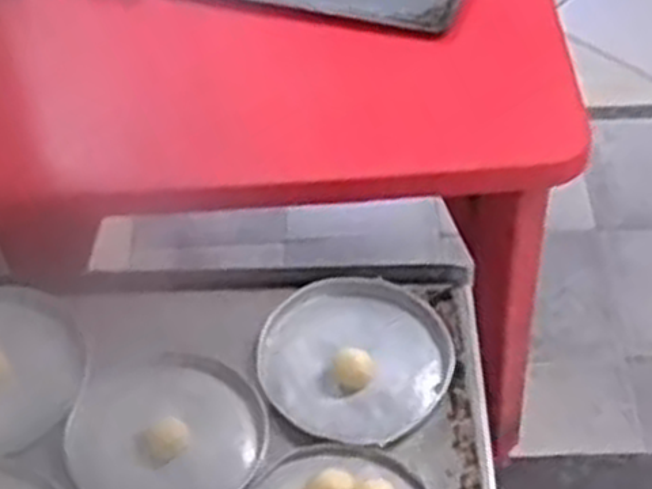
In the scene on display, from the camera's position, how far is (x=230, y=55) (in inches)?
55.10

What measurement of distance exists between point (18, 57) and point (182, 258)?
75.8 centimetres

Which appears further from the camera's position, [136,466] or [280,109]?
[280,109]

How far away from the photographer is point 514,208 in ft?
4.324

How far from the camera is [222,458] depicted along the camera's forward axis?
2.603 feet

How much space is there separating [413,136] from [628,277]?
2.909ft

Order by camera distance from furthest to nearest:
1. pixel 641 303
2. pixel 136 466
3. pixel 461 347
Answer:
pixel 641 303
pixel 461 347
pixel 136 466

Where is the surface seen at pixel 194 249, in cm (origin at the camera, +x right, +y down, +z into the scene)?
(-25.0, 1.0, 207.6)

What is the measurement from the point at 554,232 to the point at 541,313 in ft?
0.689

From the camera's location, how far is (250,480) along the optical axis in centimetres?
78.9

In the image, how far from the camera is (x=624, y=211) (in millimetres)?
2093

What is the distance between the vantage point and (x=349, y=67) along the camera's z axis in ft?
4.555

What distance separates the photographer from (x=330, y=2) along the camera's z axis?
4.596ft

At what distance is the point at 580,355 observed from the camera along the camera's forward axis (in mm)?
1903

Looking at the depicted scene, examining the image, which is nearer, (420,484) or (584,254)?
(420,484)

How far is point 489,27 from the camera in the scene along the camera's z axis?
1406 millimetres

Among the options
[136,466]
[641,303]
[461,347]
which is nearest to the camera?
[136,466]

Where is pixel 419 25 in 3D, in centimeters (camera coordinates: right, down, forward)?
(11.3, -26.6, 136.0)

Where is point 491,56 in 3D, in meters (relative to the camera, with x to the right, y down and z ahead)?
(0.204, -0.231, 1.380)

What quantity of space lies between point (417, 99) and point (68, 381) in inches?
26.47

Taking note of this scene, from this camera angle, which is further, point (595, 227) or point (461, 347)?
point (595, 227)

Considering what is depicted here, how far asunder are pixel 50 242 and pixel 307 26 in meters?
0.429

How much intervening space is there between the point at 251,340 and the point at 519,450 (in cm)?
98.2
